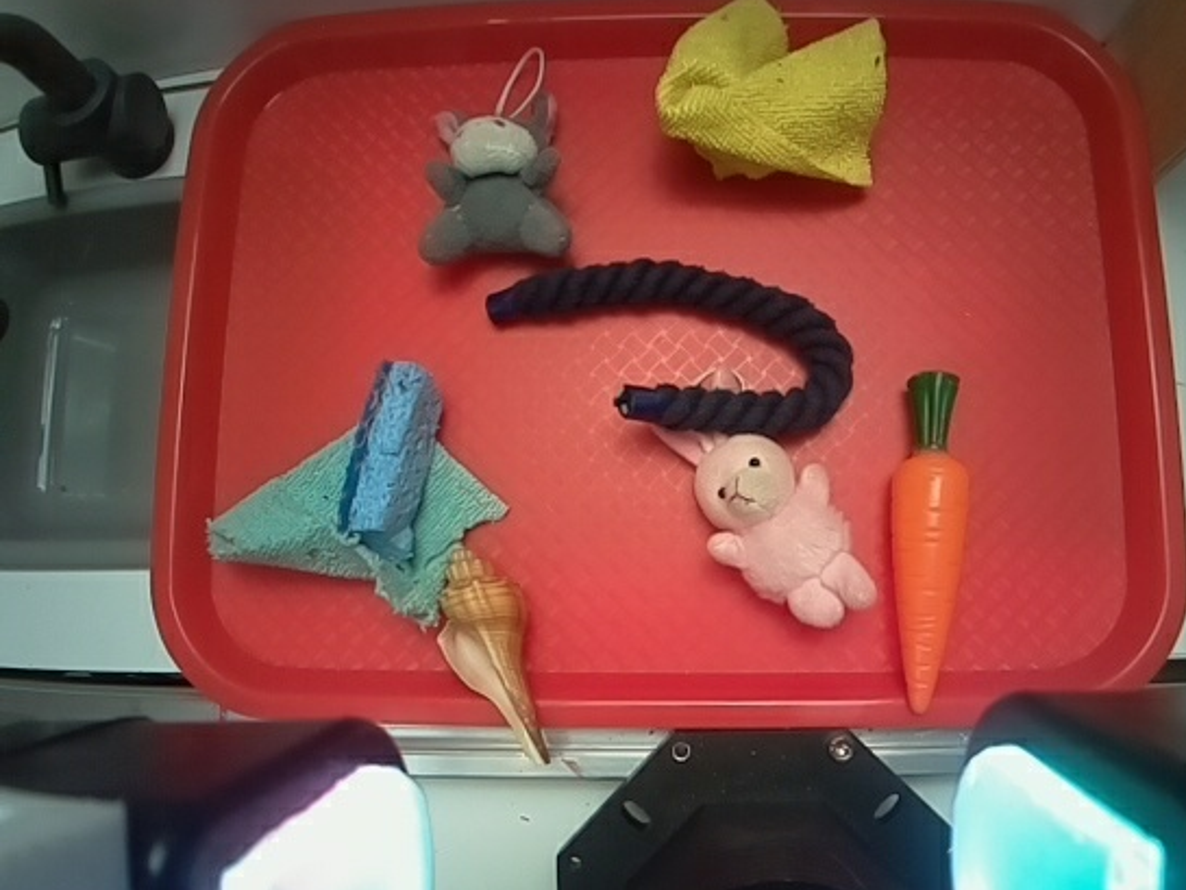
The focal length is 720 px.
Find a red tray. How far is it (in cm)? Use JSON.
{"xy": [993, 260], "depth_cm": 29.9}
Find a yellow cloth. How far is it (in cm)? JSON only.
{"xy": [762, 112], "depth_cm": 27.1}
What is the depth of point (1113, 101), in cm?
29.2
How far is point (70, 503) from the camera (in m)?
0.310
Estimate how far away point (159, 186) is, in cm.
32.1
